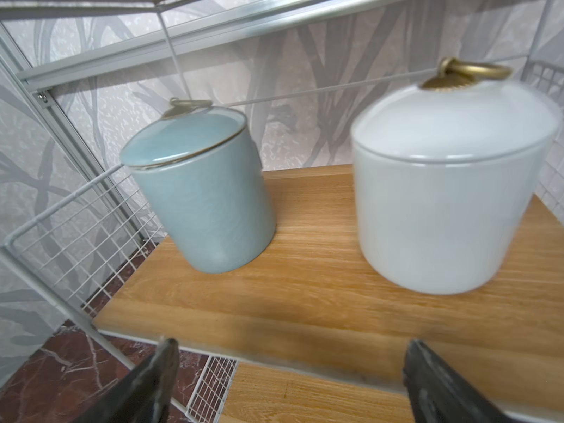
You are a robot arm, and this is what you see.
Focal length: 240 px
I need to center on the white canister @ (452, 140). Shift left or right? Right.
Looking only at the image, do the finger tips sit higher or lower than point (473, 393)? Higher.
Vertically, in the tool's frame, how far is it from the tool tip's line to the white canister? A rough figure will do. 7 cm up.
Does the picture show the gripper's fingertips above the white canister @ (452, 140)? No.
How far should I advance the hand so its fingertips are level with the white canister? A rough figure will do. Approx. 2 cm.
